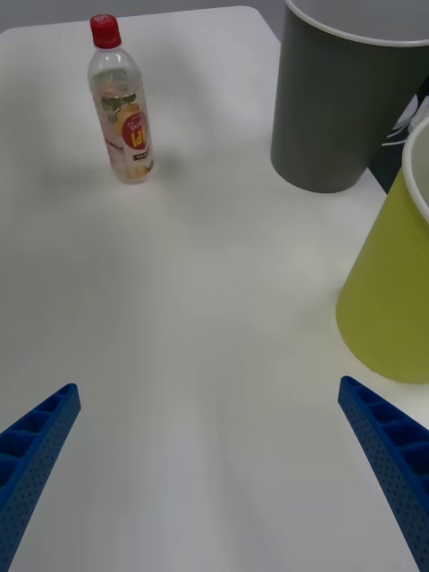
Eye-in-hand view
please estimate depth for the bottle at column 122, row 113 roughly 433 mm
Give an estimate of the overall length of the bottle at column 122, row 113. roughly 206 mm
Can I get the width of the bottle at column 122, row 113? roughly 62 mm
